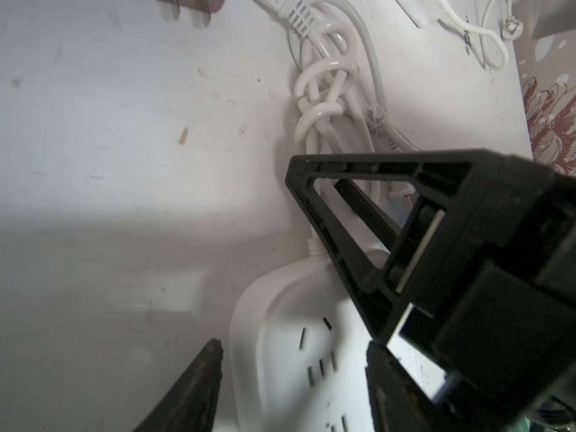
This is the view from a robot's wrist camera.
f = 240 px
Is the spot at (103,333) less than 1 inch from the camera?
no
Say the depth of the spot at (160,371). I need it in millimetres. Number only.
95
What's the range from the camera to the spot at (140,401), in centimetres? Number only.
9.1
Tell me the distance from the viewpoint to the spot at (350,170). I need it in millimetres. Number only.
98
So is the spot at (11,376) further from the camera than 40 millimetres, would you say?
yes
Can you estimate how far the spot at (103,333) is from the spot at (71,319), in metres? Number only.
0.010
